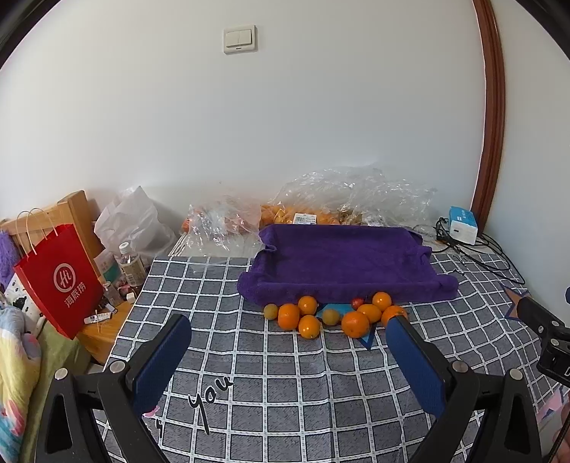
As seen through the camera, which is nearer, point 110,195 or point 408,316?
point 408,316

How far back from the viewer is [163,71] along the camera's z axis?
1.643ft

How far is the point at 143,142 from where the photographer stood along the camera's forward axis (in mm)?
604

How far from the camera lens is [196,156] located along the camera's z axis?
0.631m

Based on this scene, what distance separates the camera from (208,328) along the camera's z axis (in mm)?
328

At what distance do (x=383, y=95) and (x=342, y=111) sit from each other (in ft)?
0.432

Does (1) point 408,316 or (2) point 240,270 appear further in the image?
(2) point 240,270

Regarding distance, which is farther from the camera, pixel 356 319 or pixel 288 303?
pixel 288 303

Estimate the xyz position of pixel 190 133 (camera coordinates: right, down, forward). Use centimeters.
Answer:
(-27.1, -28.7, 59.8)

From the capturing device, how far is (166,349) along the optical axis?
0.248 feet

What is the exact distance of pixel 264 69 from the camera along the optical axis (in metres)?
0.515

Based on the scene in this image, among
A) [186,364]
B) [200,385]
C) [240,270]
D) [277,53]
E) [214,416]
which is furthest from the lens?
[277,53]

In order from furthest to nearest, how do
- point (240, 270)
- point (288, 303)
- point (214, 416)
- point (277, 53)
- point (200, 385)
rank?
point (277, 53), point (240, 270), point (288, 303), point (200, 385), point (214, 416)

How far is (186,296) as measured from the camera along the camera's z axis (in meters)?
0.387

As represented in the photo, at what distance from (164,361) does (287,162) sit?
0.618 metres

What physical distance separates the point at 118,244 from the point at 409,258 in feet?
2.456

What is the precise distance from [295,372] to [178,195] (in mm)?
624

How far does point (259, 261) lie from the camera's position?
16.61 inches

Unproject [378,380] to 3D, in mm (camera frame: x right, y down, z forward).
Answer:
(121, 190, 241)

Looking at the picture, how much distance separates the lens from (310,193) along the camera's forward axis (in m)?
0.620

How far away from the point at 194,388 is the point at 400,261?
0.450m

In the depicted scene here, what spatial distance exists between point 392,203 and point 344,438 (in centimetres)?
56.5

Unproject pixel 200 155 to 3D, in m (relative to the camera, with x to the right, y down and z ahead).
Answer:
(-0.245, -0.225, 0.629)
